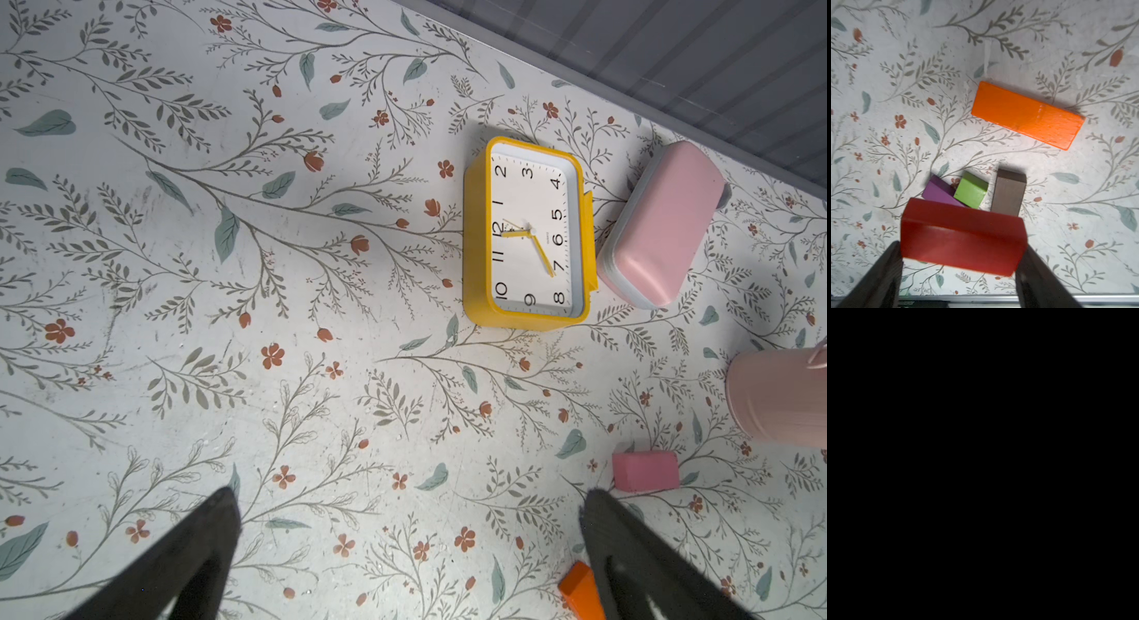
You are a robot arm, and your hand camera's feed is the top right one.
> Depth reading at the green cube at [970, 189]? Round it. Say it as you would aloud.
nineteen centimetres
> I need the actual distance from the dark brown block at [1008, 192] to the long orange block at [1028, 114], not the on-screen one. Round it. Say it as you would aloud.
eight centimetres
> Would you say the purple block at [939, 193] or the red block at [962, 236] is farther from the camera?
the purple block
